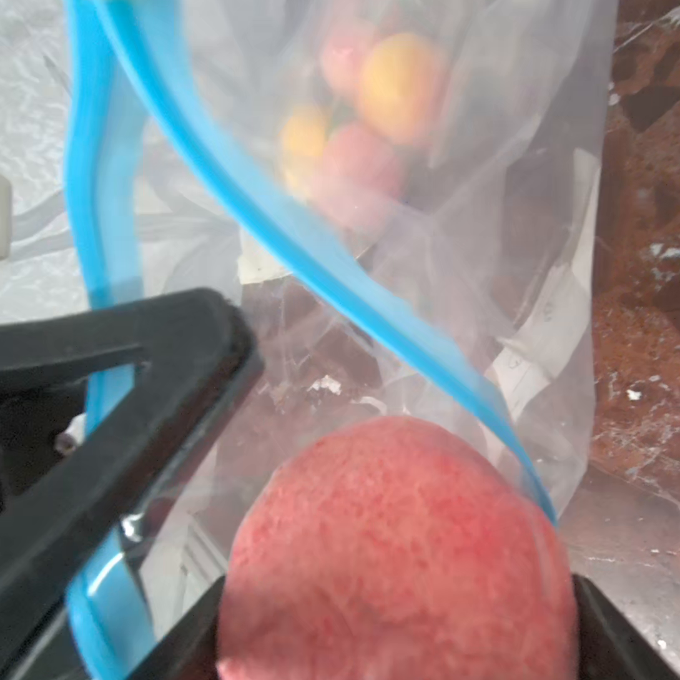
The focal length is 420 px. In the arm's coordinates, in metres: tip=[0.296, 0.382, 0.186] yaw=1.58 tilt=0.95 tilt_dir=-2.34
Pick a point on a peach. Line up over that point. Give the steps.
Peach: at (397, 574)
Spot straight below the gripper: (401, 593)
Gap right in the image ≈ 0.016 m
Gap up in the image ≈ 0.012 m
Image right, in the arm's axes = (cos(yaw), sin(yaw)) = (cos(1.58), sin(1.58)) = (-0.009, 1.000)
Image up, in the arm's axes = (-sin(yaw), cos(yaw)) = (-1.000, -0.009)
Move = gap right × image right + gap up × image up = 0.016 × (-0.009, 1.000) + 0.012 × (-1.000, -0.009) = (-0.012, 0.016) m
Target = tip + move = (0.296, 0.382) + (-0.012, 0.016) = (0.284, 0.398) m
Distance to move = √((-0.012)² + 0.016²) = 0.02000 m
Lined up to begin with (within 0.02 m)? 0.02000 ≥ 0.02, so no
